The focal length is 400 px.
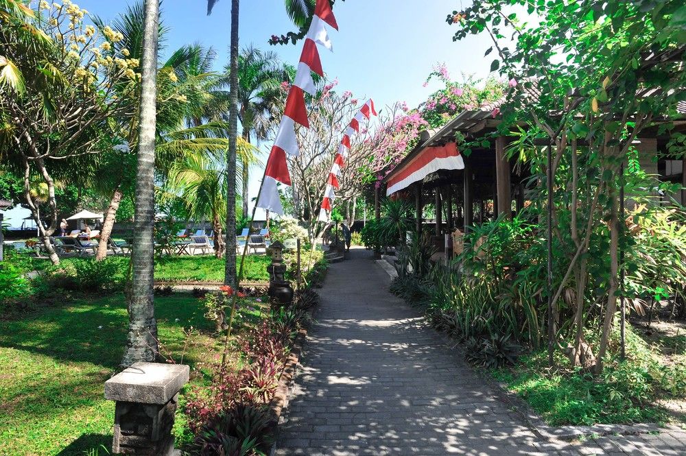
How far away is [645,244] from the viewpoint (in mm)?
4633

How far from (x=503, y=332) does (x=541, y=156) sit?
2.28 metres

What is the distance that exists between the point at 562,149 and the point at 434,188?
10.7m

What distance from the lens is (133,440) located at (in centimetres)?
258

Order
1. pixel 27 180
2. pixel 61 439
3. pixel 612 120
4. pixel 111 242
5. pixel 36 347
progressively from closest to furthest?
pixel 61 439, pixel 612 120, pixel 36 347, pixel 27 180, pixel 111 242

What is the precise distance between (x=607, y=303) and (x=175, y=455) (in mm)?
4324

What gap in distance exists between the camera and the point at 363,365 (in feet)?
17.1

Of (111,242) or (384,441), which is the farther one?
(111,242)

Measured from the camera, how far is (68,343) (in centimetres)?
564

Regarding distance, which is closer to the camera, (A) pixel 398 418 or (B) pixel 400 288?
(A) pixel 398 418

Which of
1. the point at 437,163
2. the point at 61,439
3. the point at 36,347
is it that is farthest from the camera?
the point at 437,163

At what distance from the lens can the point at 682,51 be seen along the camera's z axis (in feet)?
10.4

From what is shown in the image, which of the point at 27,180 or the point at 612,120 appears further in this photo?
the point at 27,180

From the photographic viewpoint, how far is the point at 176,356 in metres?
5.11

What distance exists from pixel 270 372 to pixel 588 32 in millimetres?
4696

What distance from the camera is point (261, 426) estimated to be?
319 cm

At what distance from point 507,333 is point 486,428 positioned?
183 centimetres

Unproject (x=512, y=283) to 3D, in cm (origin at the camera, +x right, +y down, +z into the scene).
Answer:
(230, 76, 551)

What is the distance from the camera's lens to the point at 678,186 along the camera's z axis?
12.9ft

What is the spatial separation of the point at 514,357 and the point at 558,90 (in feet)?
10.1

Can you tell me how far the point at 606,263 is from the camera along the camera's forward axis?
13.5 ft

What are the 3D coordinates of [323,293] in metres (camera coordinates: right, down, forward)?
(-0.50, 1.68, 10.33)

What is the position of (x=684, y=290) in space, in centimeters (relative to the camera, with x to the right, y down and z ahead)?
(496, 91, 588)
